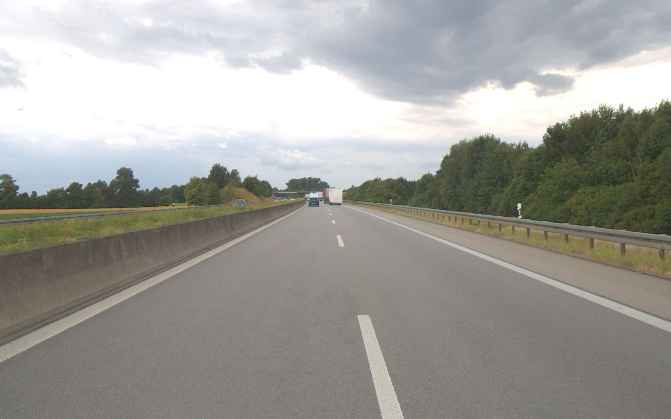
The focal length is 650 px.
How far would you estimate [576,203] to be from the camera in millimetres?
69882

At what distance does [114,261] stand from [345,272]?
4563 millimetres

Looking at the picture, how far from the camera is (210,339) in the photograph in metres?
6.97

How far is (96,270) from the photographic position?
10308mm

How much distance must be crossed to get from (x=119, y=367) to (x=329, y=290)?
5.25m

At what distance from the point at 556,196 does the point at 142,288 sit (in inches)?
2825

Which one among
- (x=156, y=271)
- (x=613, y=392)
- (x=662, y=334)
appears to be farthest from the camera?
(x=156, y=271)

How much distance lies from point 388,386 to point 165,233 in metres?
10.5

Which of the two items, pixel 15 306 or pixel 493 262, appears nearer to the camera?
pixel 15 306

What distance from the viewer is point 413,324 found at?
7823 millimetres

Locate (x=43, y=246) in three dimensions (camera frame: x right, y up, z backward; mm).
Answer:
(-4033, -485, -9057)

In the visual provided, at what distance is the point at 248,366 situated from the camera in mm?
5904

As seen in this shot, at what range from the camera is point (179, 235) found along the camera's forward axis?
1621cm

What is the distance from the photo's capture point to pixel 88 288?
9601 millimetres

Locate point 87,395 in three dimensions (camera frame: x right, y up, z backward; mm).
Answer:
(-1911, -1369, -5072)

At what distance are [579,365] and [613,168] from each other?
67.5 meters

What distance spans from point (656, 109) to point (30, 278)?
8113 centimetres

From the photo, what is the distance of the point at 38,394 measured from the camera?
16.6 ft

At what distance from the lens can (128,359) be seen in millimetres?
6190

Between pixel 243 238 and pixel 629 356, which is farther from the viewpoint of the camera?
pixel 243 238

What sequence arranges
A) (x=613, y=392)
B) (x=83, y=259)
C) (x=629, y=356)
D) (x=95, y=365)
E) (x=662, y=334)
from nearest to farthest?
(x=613, y=392) → (x=95, y=365) → (x=629, y=356) → (x=662, y=334) → (x=83, y=259)

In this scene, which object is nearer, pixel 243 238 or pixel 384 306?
pixel 384 306

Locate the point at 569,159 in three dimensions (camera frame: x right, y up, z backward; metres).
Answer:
(27.64, 5.59, -76.65)
